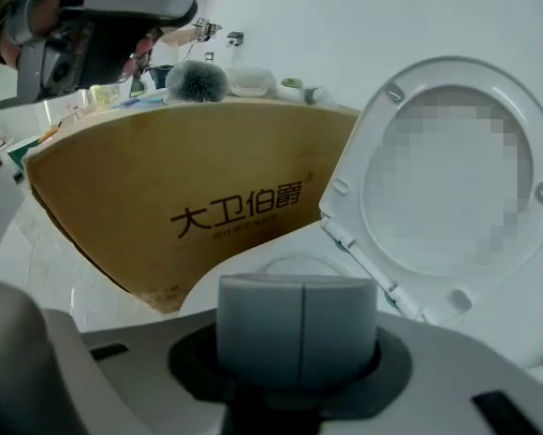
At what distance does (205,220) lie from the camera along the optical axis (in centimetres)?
35.5

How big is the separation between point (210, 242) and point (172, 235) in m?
0.097

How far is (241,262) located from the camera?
31.9 cm

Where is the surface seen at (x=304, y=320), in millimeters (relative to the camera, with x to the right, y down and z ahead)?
(12, 42, 58)

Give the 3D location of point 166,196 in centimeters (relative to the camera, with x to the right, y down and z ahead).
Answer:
(-19.3, -4.0, 27.6)

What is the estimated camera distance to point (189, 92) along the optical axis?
0.690 ft

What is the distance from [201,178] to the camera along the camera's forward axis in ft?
0.956

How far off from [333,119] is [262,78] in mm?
281

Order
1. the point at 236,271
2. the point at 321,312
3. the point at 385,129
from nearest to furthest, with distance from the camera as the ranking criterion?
the point at 321,312
the point at 385,129
the point at 236,271

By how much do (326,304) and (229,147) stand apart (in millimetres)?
289

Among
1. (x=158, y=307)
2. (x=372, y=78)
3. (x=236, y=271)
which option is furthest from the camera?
(x=158, y=307)

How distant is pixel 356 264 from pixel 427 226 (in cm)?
17.1

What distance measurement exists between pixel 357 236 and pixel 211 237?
33.9 cm

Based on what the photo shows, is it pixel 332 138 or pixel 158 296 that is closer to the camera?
pixel 332 138

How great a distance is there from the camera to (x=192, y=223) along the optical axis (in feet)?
1.125

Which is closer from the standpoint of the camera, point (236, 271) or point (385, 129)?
point (385, 129)

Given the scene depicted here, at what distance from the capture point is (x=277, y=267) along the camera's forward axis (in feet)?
1.231

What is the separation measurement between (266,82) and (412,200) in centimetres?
52.4

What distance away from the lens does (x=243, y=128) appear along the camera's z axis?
0.866 ft

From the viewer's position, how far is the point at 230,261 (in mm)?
313

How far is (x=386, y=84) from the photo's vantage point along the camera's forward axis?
0.179 metres

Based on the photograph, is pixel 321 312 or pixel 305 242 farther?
pixel 305 242

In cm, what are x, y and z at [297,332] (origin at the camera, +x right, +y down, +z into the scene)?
(1.0, 4.7, 5.7)
